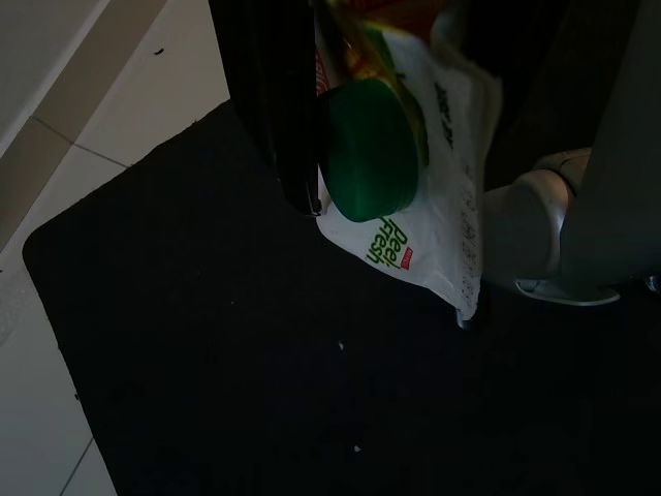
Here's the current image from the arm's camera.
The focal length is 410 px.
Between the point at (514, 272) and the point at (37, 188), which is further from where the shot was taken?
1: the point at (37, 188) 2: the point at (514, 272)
1
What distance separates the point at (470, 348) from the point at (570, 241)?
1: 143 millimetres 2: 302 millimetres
2
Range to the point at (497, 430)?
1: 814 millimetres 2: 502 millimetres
2
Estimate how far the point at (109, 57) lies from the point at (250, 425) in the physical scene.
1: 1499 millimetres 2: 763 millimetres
2
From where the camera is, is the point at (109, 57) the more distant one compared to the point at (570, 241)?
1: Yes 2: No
1
